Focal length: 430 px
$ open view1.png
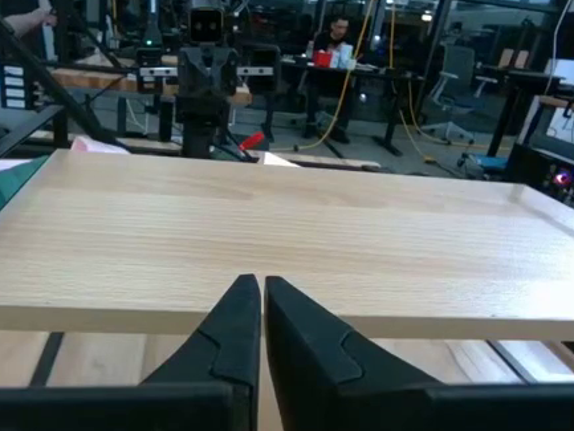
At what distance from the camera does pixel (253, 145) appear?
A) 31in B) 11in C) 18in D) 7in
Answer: A
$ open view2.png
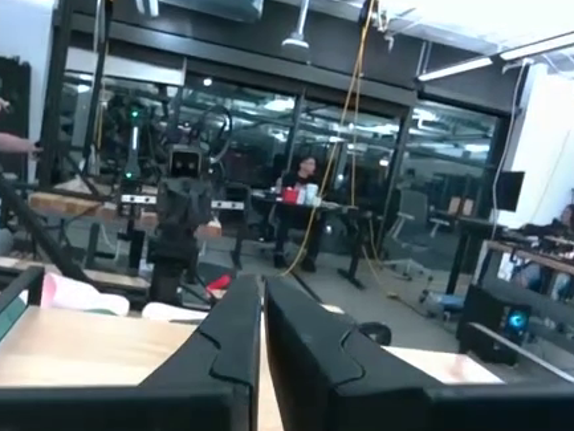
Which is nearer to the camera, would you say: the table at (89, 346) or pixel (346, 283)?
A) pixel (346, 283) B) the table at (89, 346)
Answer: B
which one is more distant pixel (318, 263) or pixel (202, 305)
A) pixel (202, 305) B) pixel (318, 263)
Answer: B
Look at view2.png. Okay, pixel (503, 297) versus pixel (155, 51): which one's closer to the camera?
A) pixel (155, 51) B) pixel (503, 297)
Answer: B
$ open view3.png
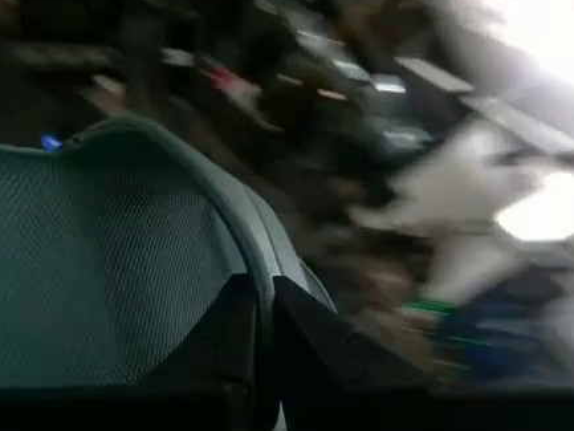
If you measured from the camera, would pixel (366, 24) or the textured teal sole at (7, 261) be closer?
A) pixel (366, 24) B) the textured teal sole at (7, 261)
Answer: B
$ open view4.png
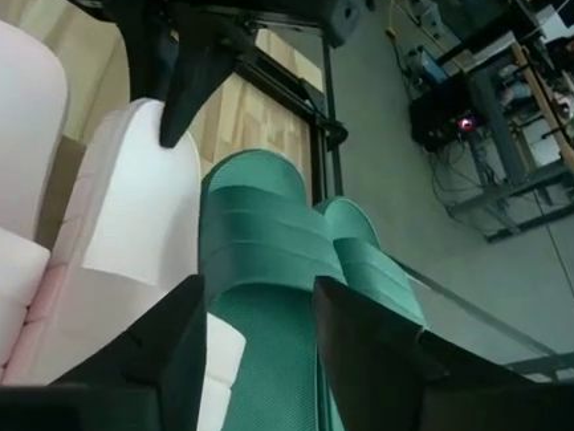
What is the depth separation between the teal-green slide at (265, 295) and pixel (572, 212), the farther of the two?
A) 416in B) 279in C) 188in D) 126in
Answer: D
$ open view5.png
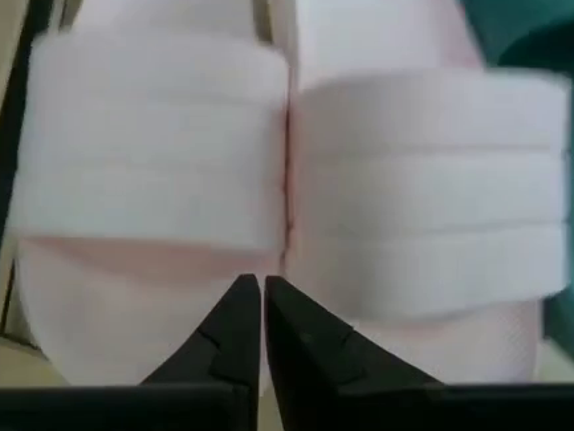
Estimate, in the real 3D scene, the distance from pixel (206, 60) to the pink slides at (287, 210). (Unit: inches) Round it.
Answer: 2in
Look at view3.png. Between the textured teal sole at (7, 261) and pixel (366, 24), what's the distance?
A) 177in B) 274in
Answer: A
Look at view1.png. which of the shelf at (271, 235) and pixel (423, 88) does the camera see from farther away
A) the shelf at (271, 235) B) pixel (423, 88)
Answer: B
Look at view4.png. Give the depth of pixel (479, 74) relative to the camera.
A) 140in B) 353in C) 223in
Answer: A
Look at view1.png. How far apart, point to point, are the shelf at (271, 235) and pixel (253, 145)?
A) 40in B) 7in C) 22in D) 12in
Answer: C
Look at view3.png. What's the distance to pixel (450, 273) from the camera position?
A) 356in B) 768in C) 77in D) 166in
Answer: D
